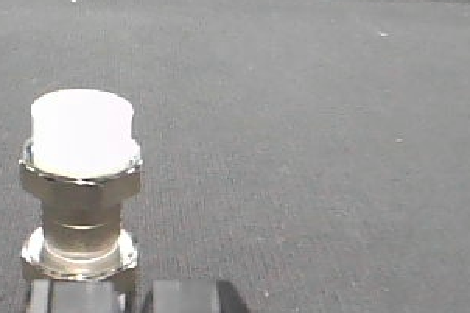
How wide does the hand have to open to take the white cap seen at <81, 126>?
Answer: 3.6 cm
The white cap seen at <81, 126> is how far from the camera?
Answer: 27.1 cm
